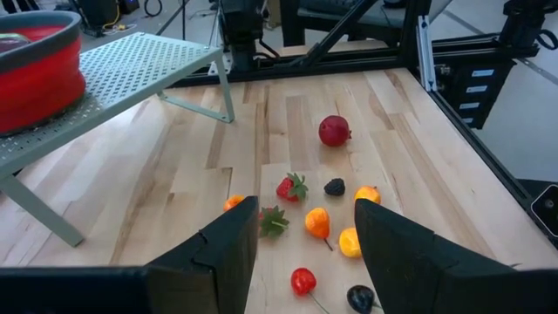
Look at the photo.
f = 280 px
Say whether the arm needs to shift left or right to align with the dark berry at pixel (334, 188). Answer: Right.
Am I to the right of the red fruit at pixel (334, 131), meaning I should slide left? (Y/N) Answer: N.
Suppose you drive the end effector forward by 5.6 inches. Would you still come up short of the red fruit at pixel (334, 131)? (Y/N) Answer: Y.
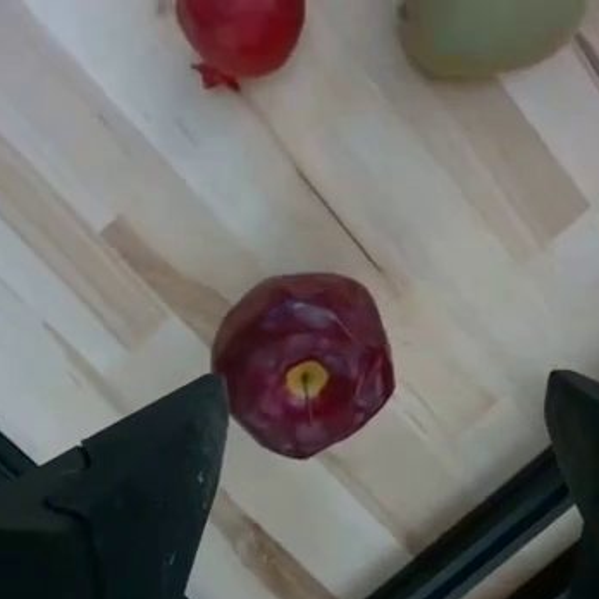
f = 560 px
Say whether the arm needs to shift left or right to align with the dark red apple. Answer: Left.
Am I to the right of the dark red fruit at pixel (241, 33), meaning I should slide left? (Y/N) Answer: Y.
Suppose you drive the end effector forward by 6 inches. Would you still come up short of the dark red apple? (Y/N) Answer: N.
